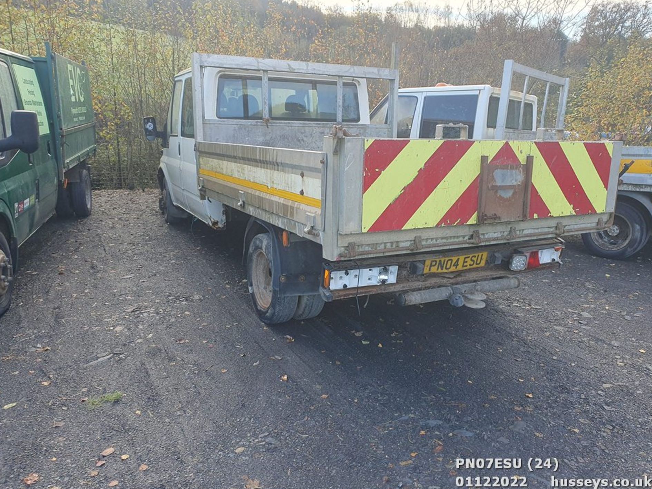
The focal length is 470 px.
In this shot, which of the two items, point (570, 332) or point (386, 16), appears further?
point (386, 16)

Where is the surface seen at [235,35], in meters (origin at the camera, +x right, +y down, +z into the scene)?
(-2.27, -5.22, 11.67)

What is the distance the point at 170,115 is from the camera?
6.63 m

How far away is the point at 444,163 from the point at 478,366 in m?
1.57

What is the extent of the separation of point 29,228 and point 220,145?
1855 mm

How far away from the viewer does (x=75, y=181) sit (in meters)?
7.79

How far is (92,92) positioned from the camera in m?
10.2

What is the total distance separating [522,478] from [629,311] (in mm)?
3291

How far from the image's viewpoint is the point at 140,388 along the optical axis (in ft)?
9.04

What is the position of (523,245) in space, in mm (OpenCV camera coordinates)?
(1643, 4, 3895)

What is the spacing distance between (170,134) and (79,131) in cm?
222

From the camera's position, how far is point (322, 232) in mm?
2871

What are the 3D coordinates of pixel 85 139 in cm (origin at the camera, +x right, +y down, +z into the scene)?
(-439, -192, 852)

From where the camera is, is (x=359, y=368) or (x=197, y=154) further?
(x=197, y=154)

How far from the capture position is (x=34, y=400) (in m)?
1.91

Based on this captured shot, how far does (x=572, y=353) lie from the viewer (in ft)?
12.5

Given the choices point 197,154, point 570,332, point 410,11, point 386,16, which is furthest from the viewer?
point 386,16

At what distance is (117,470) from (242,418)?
876mm

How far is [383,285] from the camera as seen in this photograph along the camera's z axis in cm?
335

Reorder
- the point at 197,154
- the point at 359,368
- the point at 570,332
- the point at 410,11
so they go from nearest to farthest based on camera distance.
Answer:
the point at 359,368 < the point at 570,332 < the point at 197,154 < the point at 410,11

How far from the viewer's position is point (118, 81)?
10759mm

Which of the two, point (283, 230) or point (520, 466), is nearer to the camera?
point (520, 466)

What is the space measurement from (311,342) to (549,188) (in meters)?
2.19
